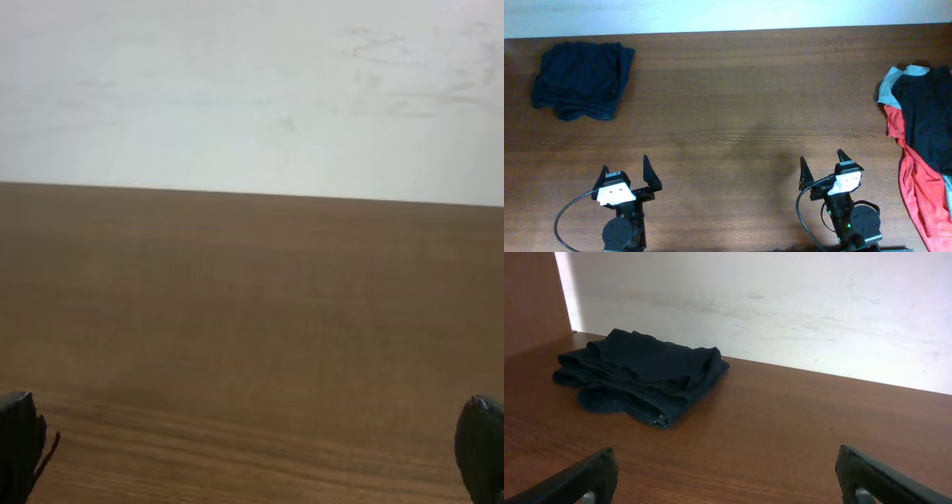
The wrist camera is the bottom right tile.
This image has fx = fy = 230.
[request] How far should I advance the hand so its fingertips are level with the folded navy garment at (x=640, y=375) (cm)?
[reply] Counting only the direction the gripper points, the folded navy garment at (x=640, y=375) is ahead of the jaw tips by 29.7 centimetres.
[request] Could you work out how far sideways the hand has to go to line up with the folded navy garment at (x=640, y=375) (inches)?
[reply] The off-center distance of the folded navy garment at (x=640, y=375) from the gripper centerline is 6.2 inches left.
